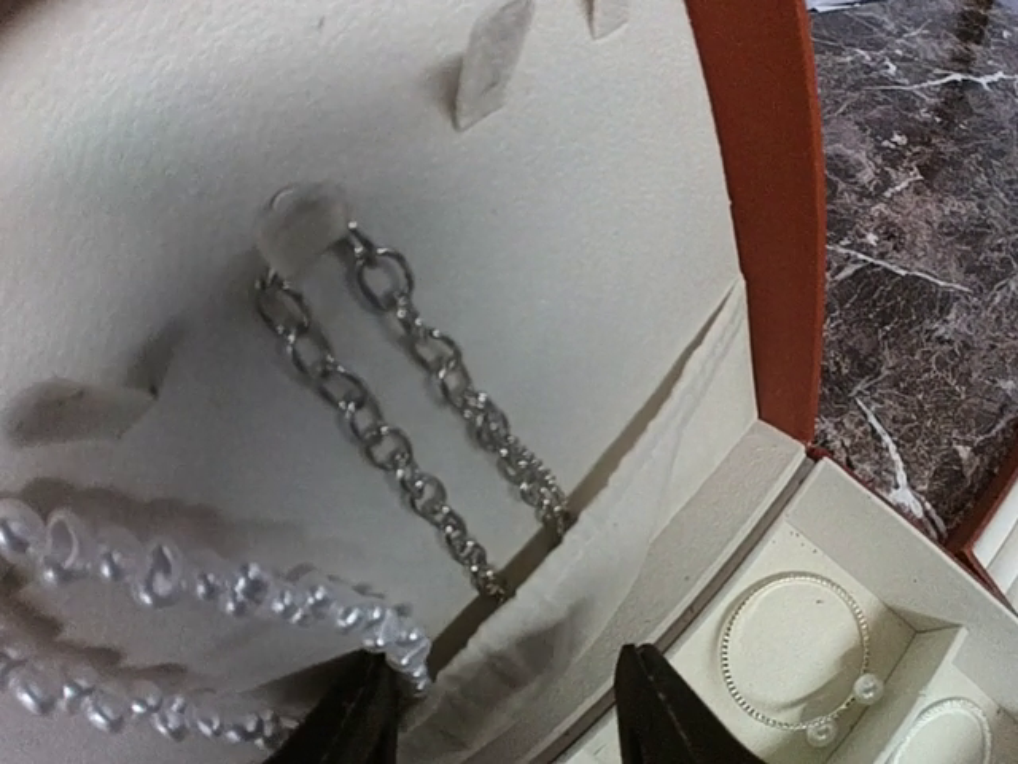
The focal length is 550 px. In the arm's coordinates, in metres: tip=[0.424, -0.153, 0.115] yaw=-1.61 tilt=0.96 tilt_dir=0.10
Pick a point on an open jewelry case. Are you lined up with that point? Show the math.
Open jewelry case: at (767, 223)
Where the gripper would land if lowered vertically: (522, 673)
Gap right in the image ≈ 0.058 m
Gap up in the image ≈ 0.074 m
Image right, in the arm's axes = (cos(yaw), sin(yaw)) = (cos(-1.61), sin(-1.61)) = (-0.039, -0.999)
Image up, in the arm's axes = (-sin(yaw), cos(yaw)) = (0.999, -0.039)
Move = gap right * image right + gap up * image up = 0.058 * (-0.039, -0.999) + 0.074 * (0.999, -0.039) = (0.072, -0.061) m
Target = tip + move = (0.424, -0.153) + (0.072, -0.061) = (0.496, -0.214) m
Distance to move = sqrt(0.072^2 + (-0.061)^2) = 0.094 m
Lined up (within 0.02 m)? 0.094 >= 0.02, so no
